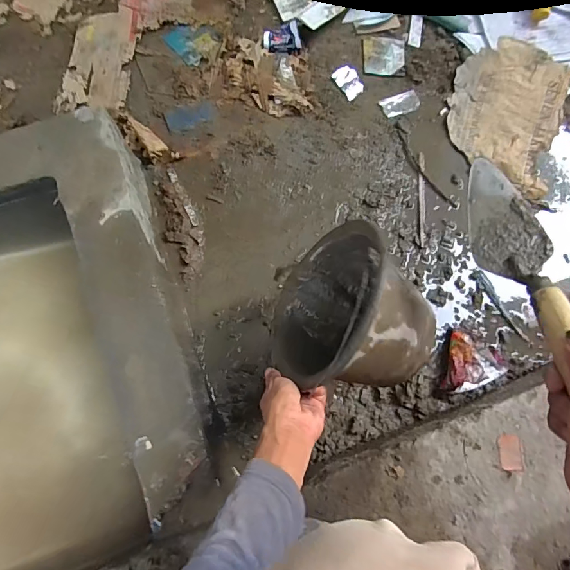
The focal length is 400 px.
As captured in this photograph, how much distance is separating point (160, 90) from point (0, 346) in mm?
685

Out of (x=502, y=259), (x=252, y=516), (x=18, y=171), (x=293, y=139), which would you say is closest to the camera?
(x=252, y=516)

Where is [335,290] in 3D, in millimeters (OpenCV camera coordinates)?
(86, 10, 683)

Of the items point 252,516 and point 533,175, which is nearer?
point 252,516

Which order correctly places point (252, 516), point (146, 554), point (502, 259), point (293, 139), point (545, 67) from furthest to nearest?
point (545, 67), point (293, 139), point (146, 554), point (502, 259), point (252, 516)

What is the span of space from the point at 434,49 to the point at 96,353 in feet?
3.690

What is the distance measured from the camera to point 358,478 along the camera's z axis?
564 millimetres

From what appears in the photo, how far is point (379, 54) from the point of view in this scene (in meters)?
1.072

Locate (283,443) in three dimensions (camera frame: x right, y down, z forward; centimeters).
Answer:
(-0.2, 17.4, 44.5)

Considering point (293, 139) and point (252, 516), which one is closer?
point (252, 516)

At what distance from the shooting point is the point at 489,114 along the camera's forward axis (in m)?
1.061

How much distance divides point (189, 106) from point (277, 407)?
80.7 centimetres

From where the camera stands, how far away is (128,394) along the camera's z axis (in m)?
0.617

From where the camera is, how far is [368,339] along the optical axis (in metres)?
0.497

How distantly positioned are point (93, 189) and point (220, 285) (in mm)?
302

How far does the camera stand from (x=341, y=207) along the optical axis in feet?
3.066

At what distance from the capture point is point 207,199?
920mm

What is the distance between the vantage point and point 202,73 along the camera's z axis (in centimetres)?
101.1

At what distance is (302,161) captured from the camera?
96.3 centimetres

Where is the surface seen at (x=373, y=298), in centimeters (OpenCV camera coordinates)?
(10.4, 1.6, 47.4)

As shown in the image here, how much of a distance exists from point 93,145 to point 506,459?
2.772 feet

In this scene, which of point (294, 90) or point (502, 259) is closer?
point (502, 259)

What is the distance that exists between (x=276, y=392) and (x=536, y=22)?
127.3cm
